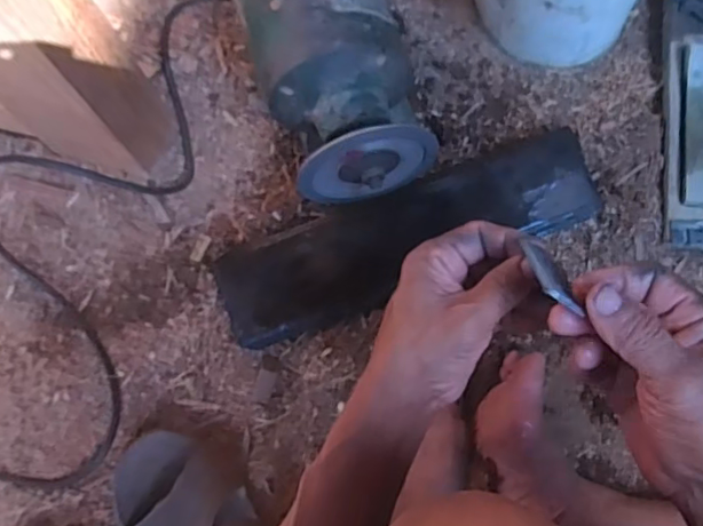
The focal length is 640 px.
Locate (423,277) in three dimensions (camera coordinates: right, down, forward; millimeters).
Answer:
(47, 9, 394)

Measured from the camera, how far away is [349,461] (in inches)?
14.88

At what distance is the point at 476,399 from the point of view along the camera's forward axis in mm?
611

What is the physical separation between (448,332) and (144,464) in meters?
0.412

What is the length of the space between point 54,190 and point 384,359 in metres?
0.488

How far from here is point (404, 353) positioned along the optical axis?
1.221ft

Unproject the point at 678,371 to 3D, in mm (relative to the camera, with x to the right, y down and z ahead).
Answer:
(154, 51, 276)

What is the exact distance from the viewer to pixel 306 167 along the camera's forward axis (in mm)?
541

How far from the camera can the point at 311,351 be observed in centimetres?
65.6

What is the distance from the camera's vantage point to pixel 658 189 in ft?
2.056

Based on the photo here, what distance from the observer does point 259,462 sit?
2.171 feet

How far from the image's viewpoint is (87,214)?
2.406ft

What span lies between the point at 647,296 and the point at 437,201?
1.144 feet

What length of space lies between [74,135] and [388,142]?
31.7 centimetres

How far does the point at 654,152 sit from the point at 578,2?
6.96 inches

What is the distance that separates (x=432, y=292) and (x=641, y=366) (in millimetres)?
137

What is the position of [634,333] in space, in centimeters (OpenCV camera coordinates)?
(13.6, 3.4, 28.5)

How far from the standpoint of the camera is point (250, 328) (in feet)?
2.116
